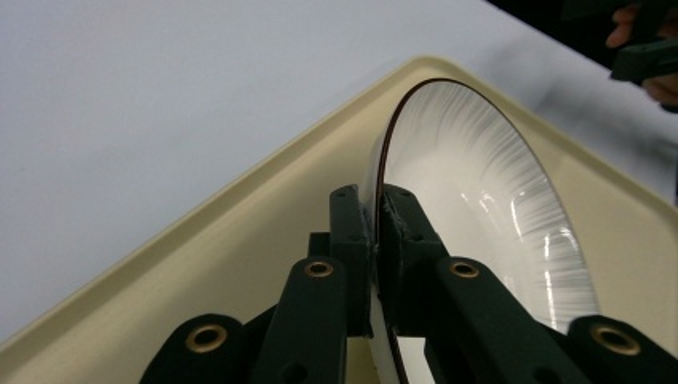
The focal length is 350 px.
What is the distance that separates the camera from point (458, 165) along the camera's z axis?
0.20 meters

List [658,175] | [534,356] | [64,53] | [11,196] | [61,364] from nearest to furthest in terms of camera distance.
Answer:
[534,356], [61,364], [11,196], [64,53], [658,175]

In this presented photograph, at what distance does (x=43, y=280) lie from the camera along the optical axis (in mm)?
158

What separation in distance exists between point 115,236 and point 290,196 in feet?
0.31

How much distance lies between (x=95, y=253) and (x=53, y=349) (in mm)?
45

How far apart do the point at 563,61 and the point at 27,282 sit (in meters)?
0.53

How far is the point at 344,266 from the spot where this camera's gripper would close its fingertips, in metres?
0.04

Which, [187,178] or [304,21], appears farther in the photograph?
[304,21]

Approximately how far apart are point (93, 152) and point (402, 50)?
278 millimetres

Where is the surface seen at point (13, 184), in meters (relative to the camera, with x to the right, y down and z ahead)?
(-0.170, -0.004, 0.180)

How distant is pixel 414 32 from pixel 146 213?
32.0 centimetres

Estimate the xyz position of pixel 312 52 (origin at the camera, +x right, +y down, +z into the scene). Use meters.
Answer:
(-0.024, -0.125, 0.308)

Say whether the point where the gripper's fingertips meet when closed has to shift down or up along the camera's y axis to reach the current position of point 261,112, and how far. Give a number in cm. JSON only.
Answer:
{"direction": "up", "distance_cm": 6.5}

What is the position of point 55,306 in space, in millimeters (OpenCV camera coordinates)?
(-117, 47, 141)

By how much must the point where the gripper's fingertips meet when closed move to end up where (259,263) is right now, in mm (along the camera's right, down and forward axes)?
(-51, 30, 69)

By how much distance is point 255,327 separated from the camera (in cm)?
6.3

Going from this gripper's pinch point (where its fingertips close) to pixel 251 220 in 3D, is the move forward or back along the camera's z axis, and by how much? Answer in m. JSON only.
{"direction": "forward", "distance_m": 0.082}

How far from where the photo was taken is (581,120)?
0.35 meters

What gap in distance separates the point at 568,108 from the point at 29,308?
17.76 inches

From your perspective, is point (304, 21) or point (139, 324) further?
point (304, 21)

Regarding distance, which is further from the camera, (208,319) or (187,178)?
(187,178)

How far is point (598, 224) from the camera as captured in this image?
268 millimetres

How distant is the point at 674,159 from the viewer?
35.3 centimetres

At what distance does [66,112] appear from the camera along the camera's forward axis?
21.1 centimetres

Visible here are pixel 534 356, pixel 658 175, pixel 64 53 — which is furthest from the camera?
pixel 658 175

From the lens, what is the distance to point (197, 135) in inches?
8.89

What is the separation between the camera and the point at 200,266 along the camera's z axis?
174 mm
